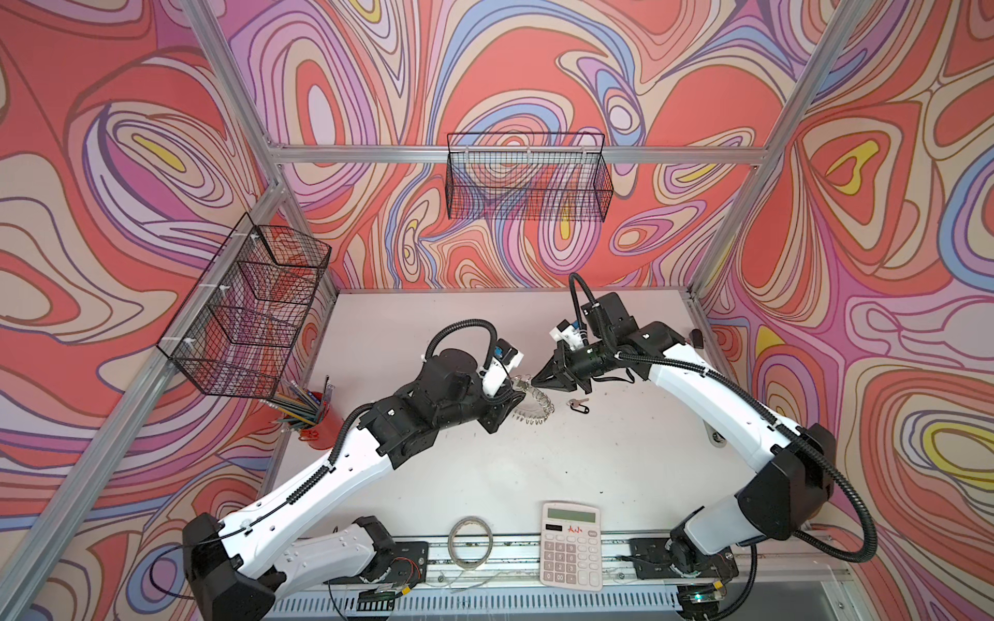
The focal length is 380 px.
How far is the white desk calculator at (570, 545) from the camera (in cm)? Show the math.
True span ≈ 12.0 cm
Endpoints: (540, 545), (601, 545)
Span in pixels = 601 - 540 = 61 px
Depth = focal length × true span / span in pixels = 380 × 12.0 / 61 = 74.8 cm
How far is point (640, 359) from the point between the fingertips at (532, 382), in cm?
24.1
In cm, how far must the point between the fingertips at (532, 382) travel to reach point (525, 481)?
25.7
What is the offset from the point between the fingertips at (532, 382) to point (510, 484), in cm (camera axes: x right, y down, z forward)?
-4.1, 24.5, 10.3
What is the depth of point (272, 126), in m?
0.882
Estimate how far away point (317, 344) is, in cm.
113.9
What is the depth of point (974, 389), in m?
0.534
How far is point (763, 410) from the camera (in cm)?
47.2
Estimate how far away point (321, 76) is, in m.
0.818
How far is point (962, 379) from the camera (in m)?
0.547
